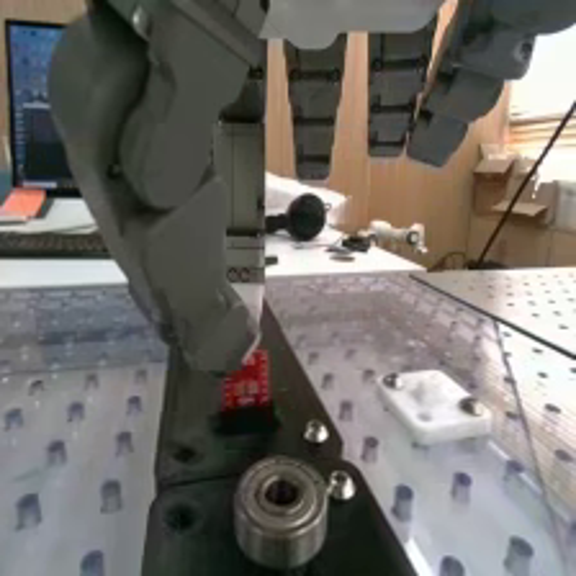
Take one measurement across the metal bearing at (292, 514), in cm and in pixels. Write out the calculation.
Actual span ≈ 2.2 cm
Opposite edges: (236, 503), (326, 521)
Span in pixels = √((326 − 236)² + (521 − 503)²) = 92 px
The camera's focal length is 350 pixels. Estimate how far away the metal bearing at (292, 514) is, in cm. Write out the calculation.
Distance from the camera = focal length × actual span / span in pixels = 350 × 2.2 / 92 = 8.4 cm
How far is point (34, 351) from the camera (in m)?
0.215
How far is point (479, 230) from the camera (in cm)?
309.6
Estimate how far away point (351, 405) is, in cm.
17.4
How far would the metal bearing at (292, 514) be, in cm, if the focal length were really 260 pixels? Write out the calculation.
Distance from the camera = focal length × actual span / span in pixels = 260 × 2.2 / 92 = 6.2 cm
